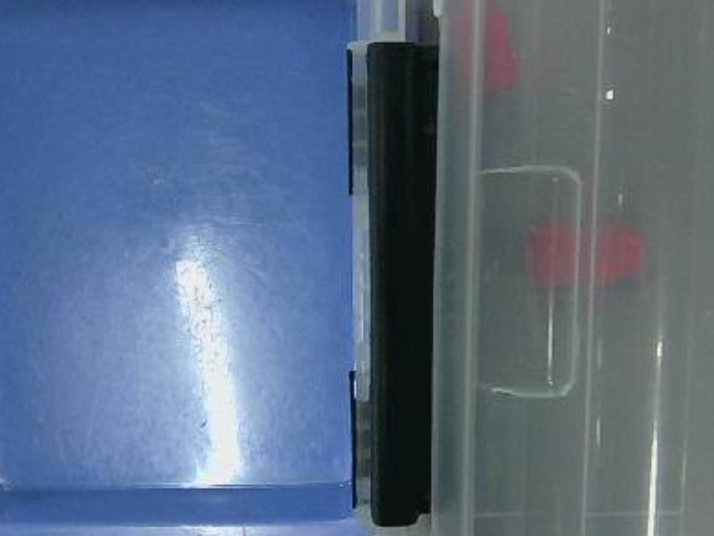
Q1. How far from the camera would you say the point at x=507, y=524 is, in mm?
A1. 335 mm

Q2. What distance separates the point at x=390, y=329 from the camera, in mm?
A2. 314 mm

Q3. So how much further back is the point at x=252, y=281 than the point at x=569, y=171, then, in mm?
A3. 164 mm

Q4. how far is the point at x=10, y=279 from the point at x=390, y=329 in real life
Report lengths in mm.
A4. 274 mm

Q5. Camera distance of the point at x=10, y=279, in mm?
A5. 489 mm

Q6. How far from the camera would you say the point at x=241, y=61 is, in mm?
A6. 473 mm

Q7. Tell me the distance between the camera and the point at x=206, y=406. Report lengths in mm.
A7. 495 mm

